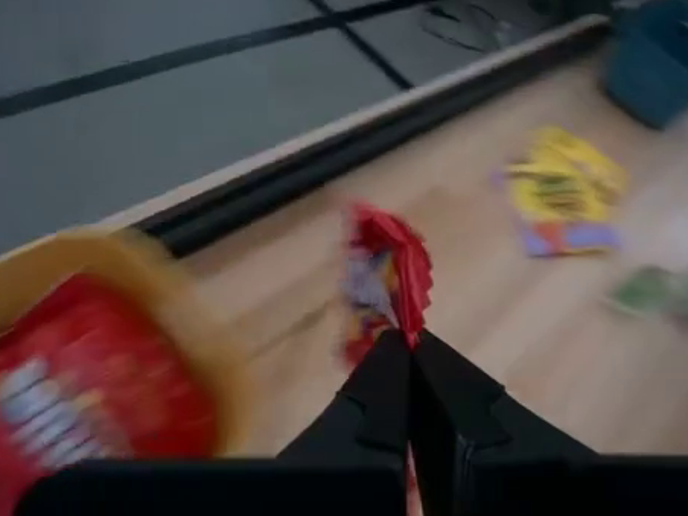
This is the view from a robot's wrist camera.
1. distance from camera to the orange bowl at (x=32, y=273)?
Roughly 0.180 m.
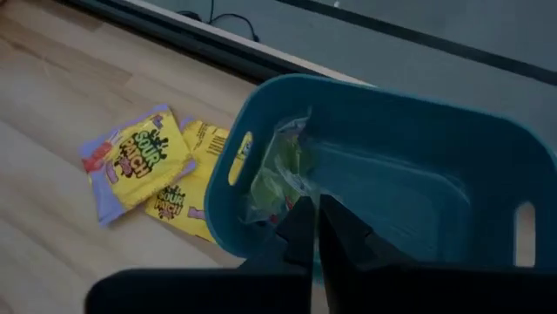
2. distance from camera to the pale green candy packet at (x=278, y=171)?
Roughly 0.158 m.
